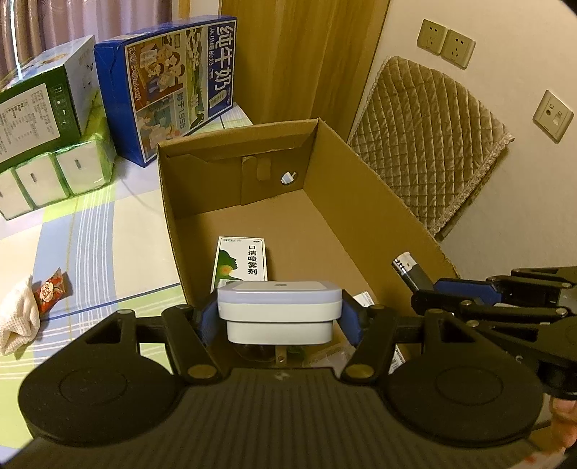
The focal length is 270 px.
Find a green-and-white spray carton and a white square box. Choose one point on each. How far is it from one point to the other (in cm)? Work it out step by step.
Green-and-white spray carton: pixel (242, 261), depth ≈ 28.3 cm
White square box: pixel (279, 307), depth ≈ 11.8 cm
Offset in the image plane ≈ 4.1 cm
Depth offset = 28.3 − 11.8 = 16.5 cm
Straight-line distance = √(offset in the image plane² + depth offset²) = √(4.1² + 16.5²) = 17.0 cm
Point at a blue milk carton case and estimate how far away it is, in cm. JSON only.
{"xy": [173, 86], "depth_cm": 38.6}
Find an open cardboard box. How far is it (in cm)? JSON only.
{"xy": [367, 201], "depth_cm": 29.7}
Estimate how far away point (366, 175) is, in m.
0.286
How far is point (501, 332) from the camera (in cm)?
8.8
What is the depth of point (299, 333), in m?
0.121
